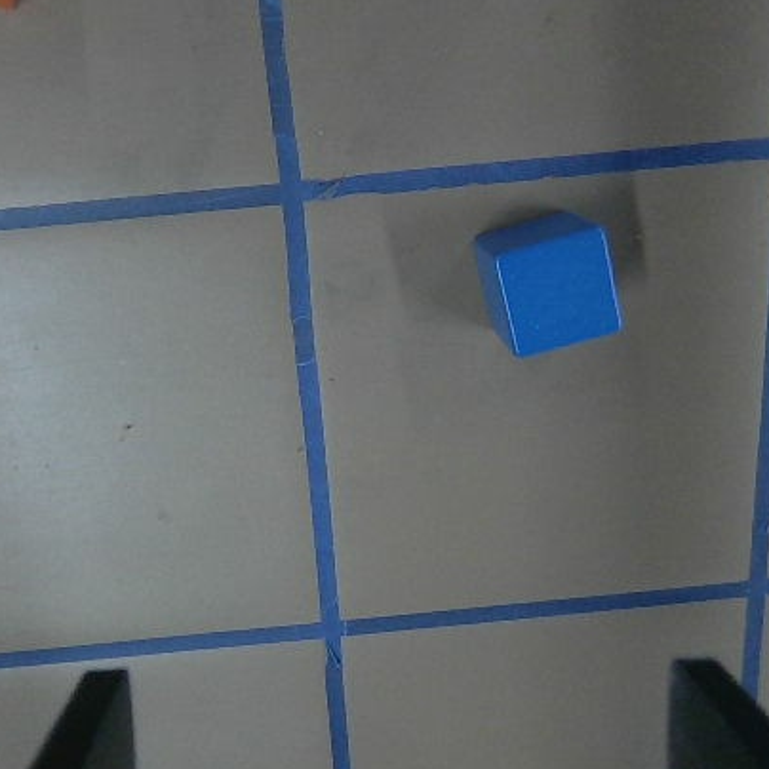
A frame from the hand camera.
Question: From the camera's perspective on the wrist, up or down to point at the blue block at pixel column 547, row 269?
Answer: up

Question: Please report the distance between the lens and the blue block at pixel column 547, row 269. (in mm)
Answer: 380

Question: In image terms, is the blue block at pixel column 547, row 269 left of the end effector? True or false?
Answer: false

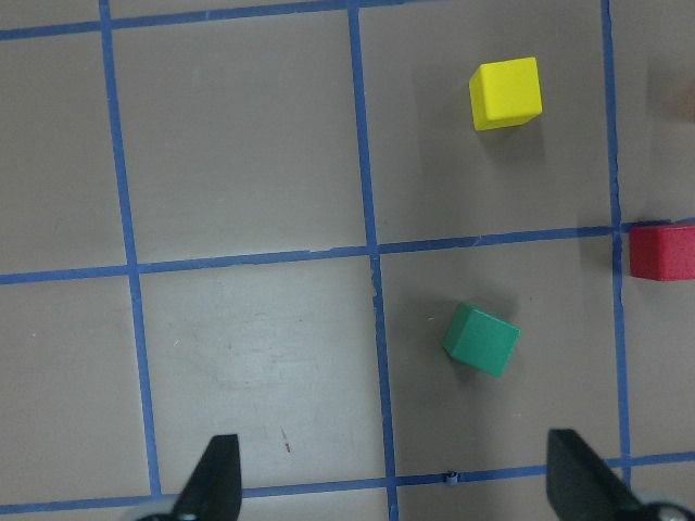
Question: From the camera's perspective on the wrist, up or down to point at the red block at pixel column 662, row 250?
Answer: up

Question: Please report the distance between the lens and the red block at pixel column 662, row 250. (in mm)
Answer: 449

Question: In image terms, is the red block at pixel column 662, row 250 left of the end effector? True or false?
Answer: false

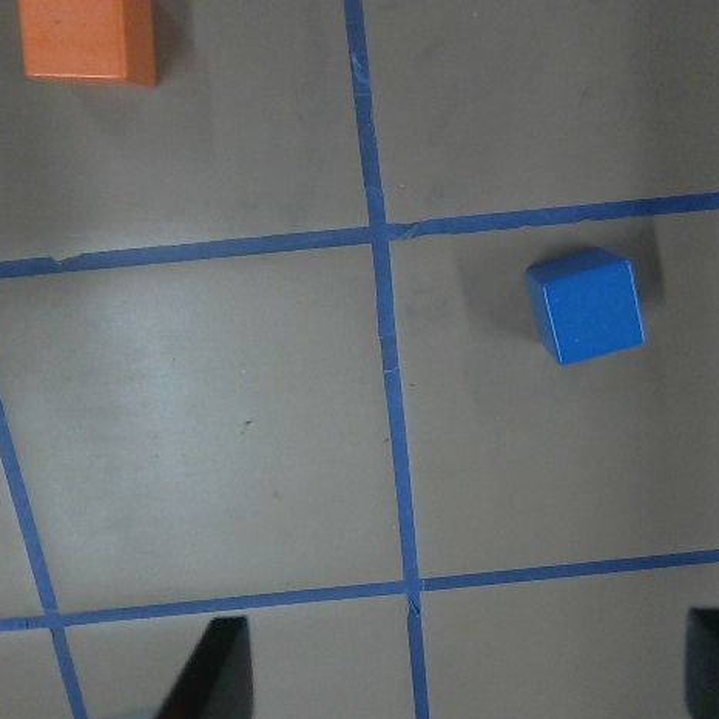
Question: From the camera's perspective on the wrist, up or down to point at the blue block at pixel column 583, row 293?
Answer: up

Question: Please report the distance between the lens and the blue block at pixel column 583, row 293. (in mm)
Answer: 383

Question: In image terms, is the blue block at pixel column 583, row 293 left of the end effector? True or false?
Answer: false

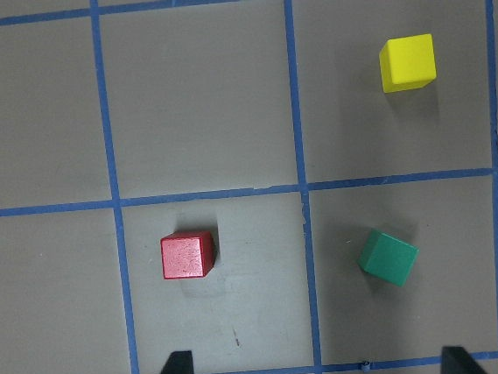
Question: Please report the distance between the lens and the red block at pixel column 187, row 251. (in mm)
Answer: 468

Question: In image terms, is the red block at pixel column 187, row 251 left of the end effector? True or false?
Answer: true

